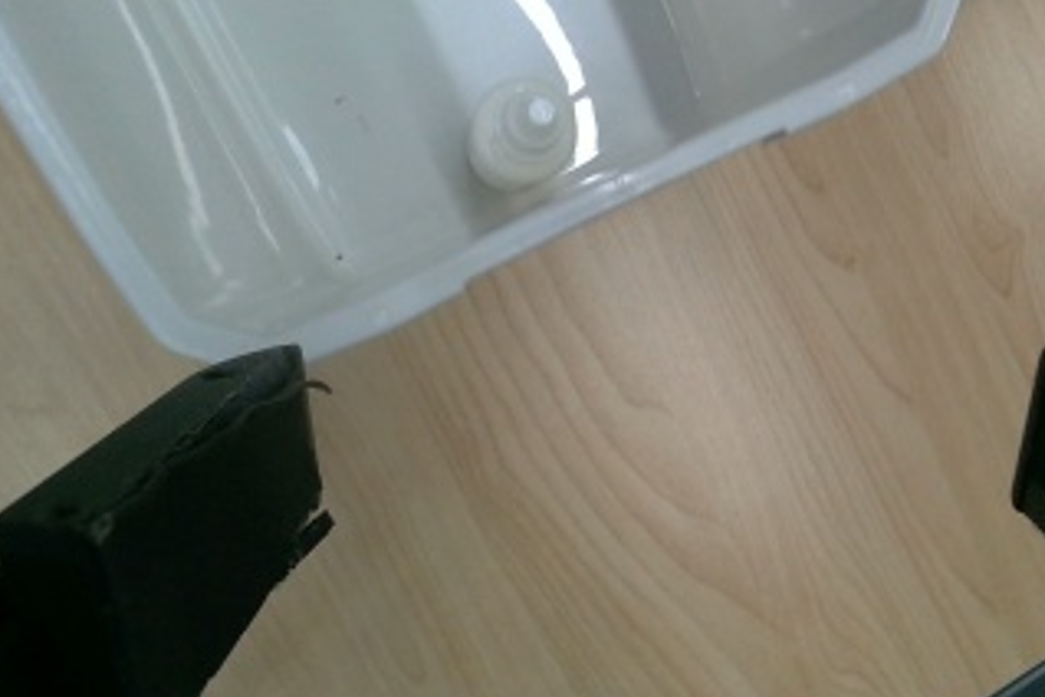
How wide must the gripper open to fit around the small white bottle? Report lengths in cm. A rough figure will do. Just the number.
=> 4
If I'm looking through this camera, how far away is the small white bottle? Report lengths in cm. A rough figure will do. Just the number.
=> 25
